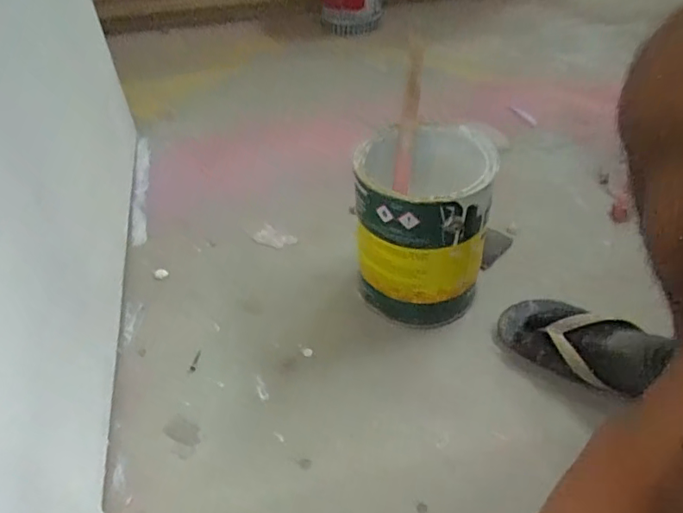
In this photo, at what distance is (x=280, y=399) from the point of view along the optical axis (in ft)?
2.018

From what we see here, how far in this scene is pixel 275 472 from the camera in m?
0.546

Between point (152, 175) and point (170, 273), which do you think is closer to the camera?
point (170, 273)

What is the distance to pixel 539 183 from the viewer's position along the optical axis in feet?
3.257

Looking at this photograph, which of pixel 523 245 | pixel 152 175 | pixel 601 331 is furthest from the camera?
pixel 152 175

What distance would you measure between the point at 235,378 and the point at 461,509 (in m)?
0.293

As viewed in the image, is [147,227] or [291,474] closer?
[291,474]

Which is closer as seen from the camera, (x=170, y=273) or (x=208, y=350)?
(x=208, y=350)

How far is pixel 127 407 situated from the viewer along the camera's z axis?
0.620 meters

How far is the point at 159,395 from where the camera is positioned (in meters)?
0.630

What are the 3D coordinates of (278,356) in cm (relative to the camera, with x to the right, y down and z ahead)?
(-8.0, 12.5, 66.0)

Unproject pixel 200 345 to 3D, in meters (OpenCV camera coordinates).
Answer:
(-0.181, 0.113, 0.675)

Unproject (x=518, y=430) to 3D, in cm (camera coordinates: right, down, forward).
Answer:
(19.4, 19.1, 57.7)

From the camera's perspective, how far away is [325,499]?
52.4cm

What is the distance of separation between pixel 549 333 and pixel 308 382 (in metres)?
0.294

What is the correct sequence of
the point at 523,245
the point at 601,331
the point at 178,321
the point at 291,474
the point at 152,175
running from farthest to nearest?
the point at 152,175 → the point at 523,245 → the point at 178,321 → the point at 601,331 → the point at 291,474

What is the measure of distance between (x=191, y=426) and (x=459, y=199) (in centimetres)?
38.9

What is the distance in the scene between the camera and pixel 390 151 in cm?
64.1

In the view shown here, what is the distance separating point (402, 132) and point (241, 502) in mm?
447

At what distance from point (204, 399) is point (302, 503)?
17.5 centimetres

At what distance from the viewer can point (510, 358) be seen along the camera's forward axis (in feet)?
2.091

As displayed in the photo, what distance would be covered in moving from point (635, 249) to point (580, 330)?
264 millimetres

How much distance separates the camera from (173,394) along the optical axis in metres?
0.630
